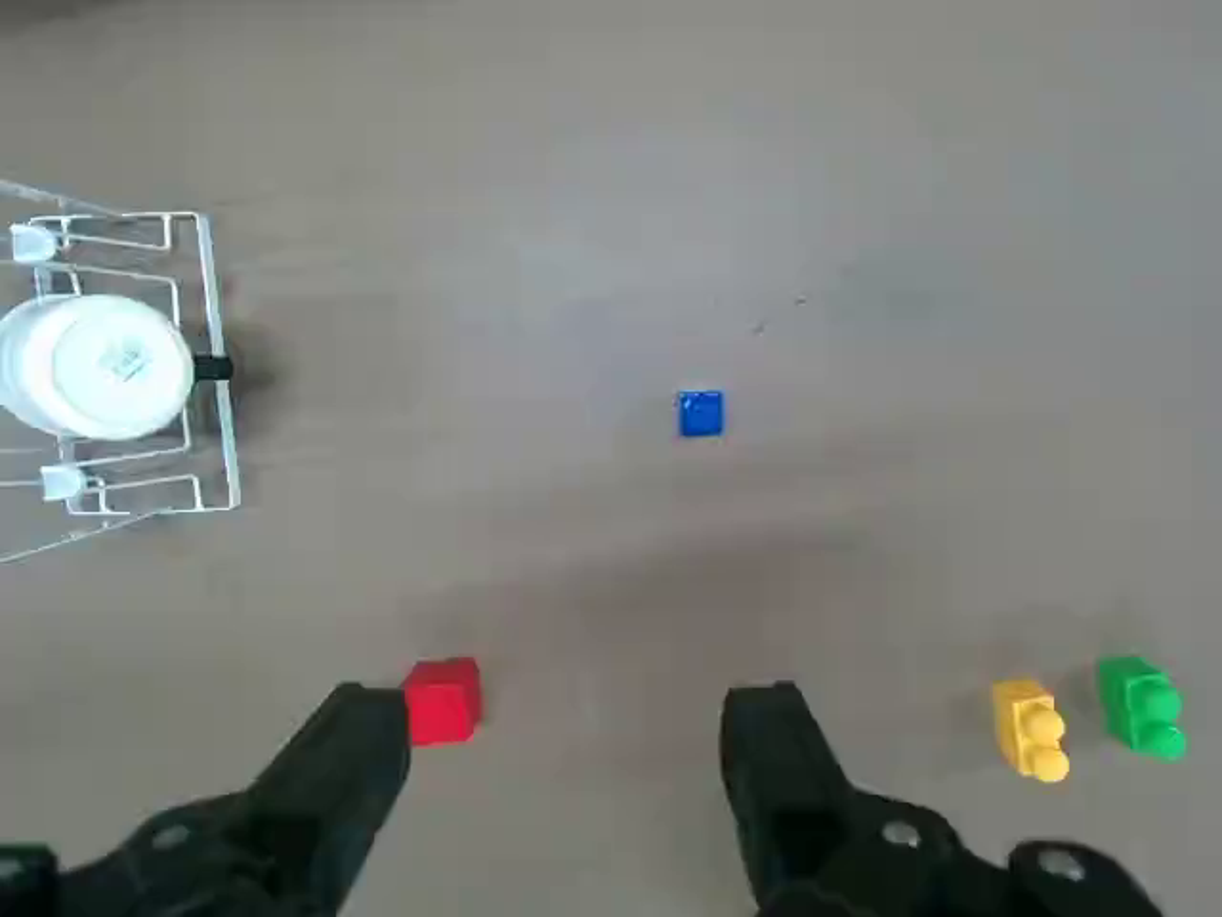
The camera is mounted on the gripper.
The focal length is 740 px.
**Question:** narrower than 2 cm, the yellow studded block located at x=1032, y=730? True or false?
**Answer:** False

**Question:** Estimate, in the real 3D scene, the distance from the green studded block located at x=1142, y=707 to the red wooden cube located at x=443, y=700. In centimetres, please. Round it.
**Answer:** 53 cm

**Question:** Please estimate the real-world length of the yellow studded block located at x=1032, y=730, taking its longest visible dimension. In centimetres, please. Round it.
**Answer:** 7 cm

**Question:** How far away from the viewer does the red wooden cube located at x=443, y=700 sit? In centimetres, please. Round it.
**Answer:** 54 cm

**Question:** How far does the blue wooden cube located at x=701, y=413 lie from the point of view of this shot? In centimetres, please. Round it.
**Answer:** 54 cm

